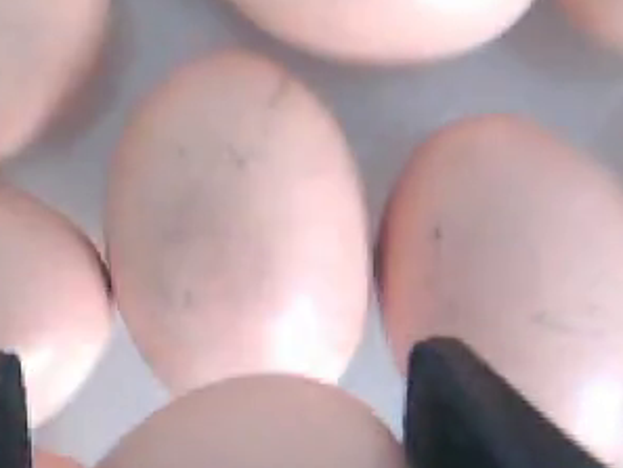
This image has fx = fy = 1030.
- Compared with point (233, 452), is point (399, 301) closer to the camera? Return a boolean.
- False
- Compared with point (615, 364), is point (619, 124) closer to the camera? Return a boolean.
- False
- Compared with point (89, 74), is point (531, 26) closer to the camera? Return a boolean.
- False
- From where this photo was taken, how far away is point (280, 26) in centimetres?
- 16.1 cm
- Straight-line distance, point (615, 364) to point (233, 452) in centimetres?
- 7.2 cm
